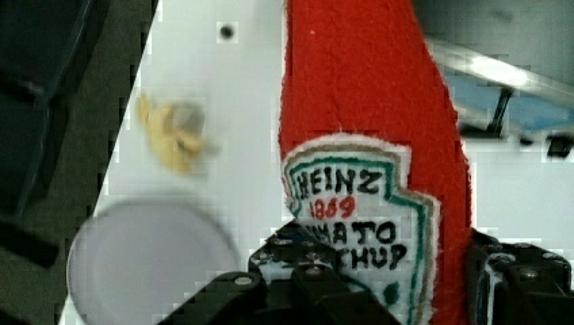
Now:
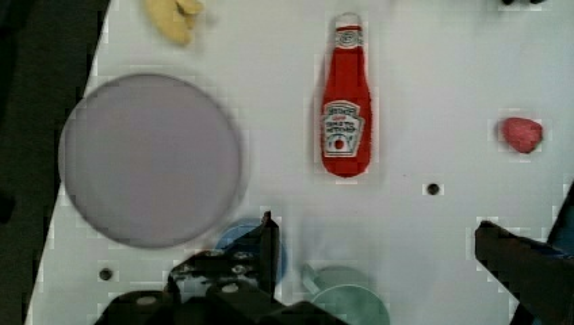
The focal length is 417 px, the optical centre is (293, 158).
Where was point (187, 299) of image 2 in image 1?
on the gripper
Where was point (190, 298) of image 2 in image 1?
on the gripper
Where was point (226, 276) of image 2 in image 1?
on the gripper
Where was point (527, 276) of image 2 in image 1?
on the gripper
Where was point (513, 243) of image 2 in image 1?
on the gripper
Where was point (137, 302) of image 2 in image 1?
on the gripper
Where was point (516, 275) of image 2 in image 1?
on the gripper
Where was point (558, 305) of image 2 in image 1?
on the gripper
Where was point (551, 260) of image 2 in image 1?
on the gripper
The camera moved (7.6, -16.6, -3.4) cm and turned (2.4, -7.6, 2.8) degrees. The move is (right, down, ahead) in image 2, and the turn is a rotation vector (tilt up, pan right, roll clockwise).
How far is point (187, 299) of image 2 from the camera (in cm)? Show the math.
Same point in image 1: it moves with the camera, so can't triangulate
Estimated depth ≈ 10.5 cm
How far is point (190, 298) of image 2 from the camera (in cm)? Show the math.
Same point in image 1: it moves with the camera, so can't triangulate
Estimated depth ≈ 10.6 cm
